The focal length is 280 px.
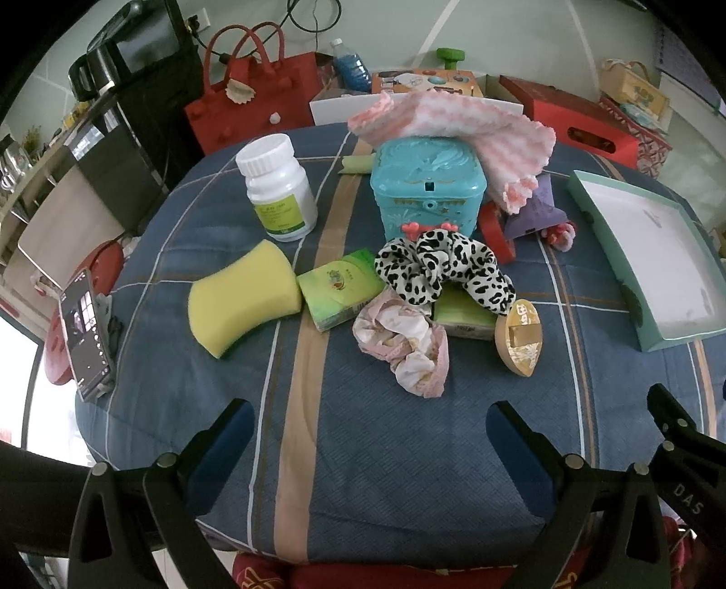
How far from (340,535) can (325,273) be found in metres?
0.194

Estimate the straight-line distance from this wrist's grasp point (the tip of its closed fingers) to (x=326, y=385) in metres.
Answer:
0.073

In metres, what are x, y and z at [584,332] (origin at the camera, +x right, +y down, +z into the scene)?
(0.186, 0.012, 0.187)

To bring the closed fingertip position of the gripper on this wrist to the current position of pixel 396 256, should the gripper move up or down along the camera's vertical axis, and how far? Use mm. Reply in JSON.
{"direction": "up", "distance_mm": 77}

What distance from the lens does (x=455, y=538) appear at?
0.133 meters

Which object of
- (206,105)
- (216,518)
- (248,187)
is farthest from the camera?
(206,105)

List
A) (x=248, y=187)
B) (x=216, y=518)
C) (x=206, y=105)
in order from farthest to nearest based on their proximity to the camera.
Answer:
(x=206, y=105) → (x=248, y=187) → (x=216, y=518)

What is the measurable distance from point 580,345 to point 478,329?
0.325ft

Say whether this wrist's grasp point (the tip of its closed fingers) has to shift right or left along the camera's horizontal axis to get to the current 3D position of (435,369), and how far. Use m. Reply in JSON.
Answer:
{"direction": "right", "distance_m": 0.044}

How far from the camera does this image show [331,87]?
1.690ft

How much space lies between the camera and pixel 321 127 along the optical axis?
41.4 cm

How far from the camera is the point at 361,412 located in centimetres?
18.4

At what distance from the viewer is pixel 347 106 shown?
1.403ft

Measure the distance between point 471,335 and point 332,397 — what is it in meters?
0.110

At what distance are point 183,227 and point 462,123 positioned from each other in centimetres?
36.4

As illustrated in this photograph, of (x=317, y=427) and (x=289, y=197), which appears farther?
(x=289, y=197)

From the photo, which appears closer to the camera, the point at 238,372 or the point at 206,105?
the point at 238,372

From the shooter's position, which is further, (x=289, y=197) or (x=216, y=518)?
(x=289, y=197)

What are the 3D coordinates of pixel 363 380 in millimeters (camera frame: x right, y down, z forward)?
(-3, 44, 195)

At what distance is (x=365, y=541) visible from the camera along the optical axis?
5.49 inches

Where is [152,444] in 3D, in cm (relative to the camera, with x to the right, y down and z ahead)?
(-19.7, 11.5, 17.9)

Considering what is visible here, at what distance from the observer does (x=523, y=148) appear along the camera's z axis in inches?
6.26

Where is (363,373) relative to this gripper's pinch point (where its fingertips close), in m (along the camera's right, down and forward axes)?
(-0.003, 0.004, 0.067)

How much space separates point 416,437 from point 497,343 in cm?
8.4

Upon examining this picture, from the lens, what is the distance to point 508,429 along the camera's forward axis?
0.082 meters

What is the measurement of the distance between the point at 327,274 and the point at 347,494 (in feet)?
0.534

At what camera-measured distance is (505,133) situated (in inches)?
6.27
